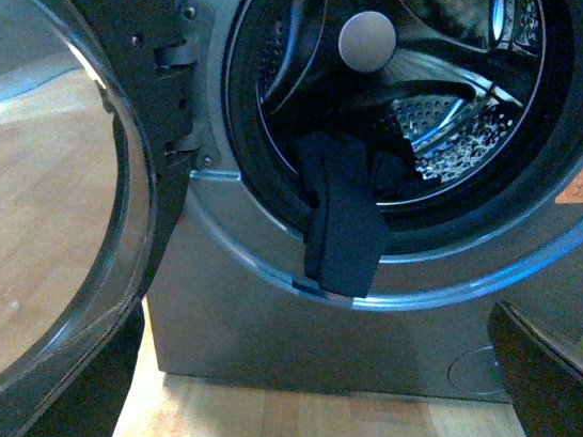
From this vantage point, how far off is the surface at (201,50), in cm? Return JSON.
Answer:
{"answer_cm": 38}
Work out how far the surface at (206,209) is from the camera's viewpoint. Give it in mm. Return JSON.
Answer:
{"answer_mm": 473}
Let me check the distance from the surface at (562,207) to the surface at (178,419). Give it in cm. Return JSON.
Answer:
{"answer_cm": 55}
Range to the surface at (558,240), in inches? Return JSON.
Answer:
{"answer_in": 19}
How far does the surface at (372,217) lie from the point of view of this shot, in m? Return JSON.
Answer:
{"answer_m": 0.51}
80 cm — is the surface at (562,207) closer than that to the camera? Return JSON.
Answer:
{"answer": true}
